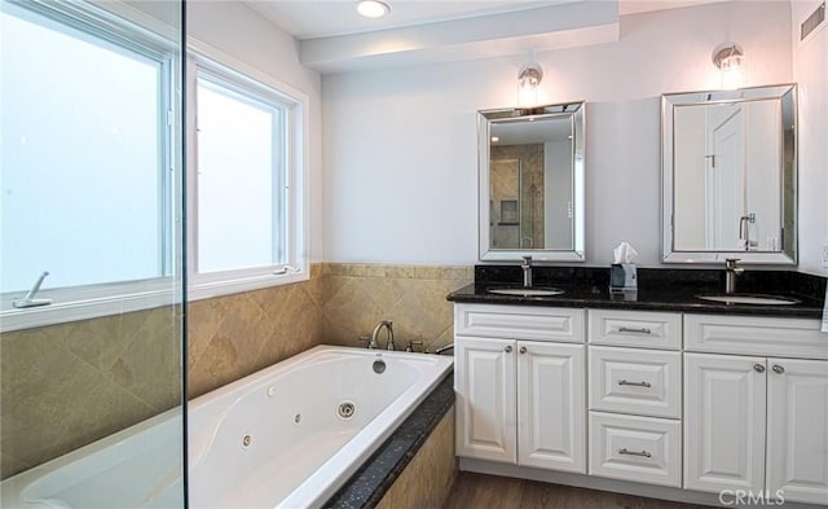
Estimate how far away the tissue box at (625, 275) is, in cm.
239.3
